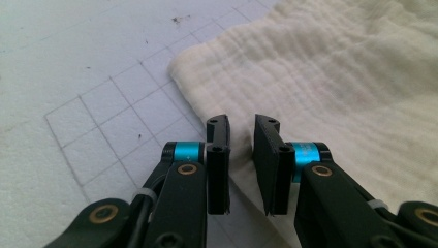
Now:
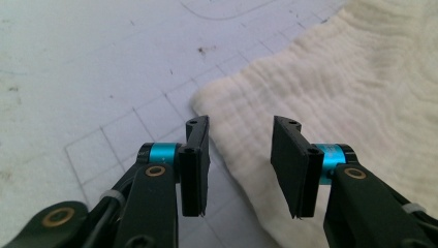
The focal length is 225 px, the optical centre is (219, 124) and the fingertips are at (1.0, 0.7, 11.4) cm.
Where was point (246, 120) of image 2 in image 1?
[221, 83]
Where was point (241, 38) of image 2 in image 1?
[215, 7]
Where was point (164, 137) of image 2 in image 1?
[140, 101]
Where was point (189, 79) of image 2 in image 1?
[164, 47]
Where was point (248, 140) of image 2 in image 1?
[224, 101]
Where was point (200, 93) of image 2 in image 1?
[176, 60]
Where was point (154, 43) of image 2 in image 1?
[129, 16]
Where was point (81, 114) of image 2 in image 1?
[59, 85]
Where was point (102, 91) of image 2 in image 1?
[80, 63]
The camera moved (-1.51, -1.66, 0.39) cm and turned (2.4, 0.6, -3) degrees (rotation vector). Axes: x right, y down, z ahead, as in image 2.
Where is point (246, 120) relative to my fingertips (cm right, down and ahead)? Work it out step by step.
Match in image 1: (221, 83)
Lens distortion: small
Corrected for the turn = (221, 83) rotated by (-2.4, -0.6, 3) degrees = (221, 93)
Disparity in y = 93 − 120 = -27 px
Pixels from centre = 93 − 124 = -31 px
Depth = (focal length × move down − pixels from centre × move ahead) ÷ disparity = (225 × (-1.66) − (-31) × 0.39) ÷ (-27) = (-373.5 − (-12.09)) ÷ (-27) = -361.41 ÷ (-27) = 13.4 cm
Right of the camera = (x − centre x) × depth ÷ focal length = (246 − 219) × 13.4 ÷ 225 = 1.6 cm
Down from the camera = (y − centre y) × depth ÷ focal length = (120 − 124) × 13.4 ÷ 225 = -0.2 cm
From the fingertips = (right, down, depth) − fingertips = (1.6, -0.2, 13.4) − (1.0, 0.7, 11.4) = (0.6, -0.9, 2.0) cm
If I closed now, would that point be between the fingertips? no
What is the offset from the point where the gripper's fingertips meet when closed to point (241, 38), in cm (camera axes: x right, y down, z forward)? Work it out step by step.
Match in image 1: (215, 7)
Lens distortion: small
Corrected for the turn = (215, 7) rotated by (-2.4, -0.6, 3) degrees = (219, 19)
Disparity in x = 219 − 241 = -22 px
Pixels from centre = 219 − 219 = 0 px
Depth = (focal length × move right − pixels from centre × move ahead) ÷ disparity = (225 × (-1.51) − 0 × 0.39) ÷ (-22) = (-339.75 − 0) ÷ (-22) = -339.75 ÷ (-22) = 15.4 cm
Right of the camera = (x − centre x) × depth ÷ focal length = (241 − 219) × 15.4 ÷ 225 = 1.5 cm
Down from the camera = (y − centre y) × depth ÷ focal length = (38 − 124) × 15.4 ÷ 225 = -5.9 cm
From the fingertips = (right, down, depth) − fingertips = (1.5, -5.9, 15.4) − (1.0, 0.7, 11.4) = (0.5, -6.6, 4.0) cm
If I closed now, would that point be between the fingertips? no
